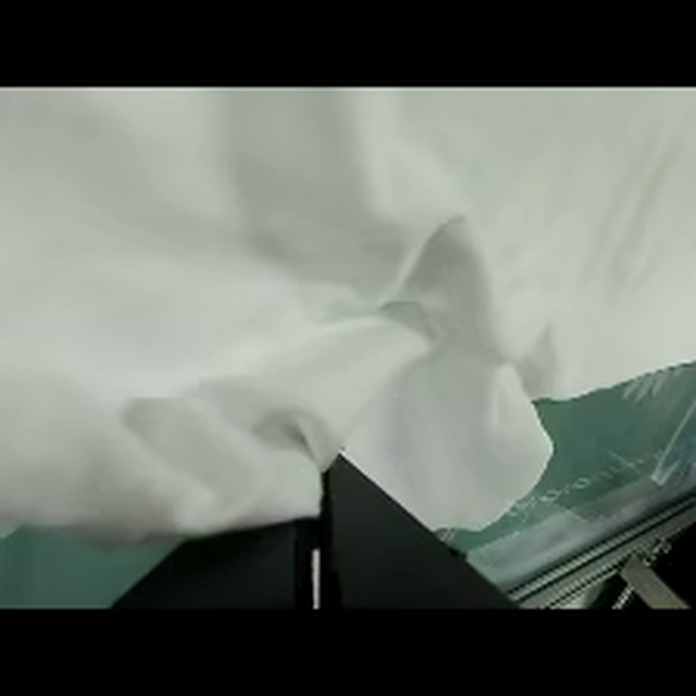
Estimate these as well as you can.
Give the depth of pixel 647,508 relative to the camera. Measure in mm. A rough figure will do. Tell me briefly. Pixel 647,508 sits 527 millimetres from the camera.
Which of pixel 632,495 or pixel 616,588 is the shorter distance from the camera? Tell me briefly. Of pixel 632,495 and pixel 616,588, the lower depth value goes to pixel 632,495.
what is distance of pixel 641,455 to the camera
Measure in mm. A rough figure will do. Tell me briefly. In this image, the depth of pixel 641,455 is roughly 452 millimetres.
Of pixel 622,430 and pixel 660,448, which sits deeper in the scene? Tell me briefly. Between pixel 660,448 and pixel 622,430, the one that lies farther from the camera is pixel 660,448.
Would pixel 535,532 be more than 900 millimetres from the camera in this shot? no
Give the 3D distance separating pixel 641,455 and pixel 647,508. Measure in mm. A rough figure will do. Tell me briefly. In the real scene, pixel 641,455 and pixel 647,508 are separated by 96 millimetres, point to point.
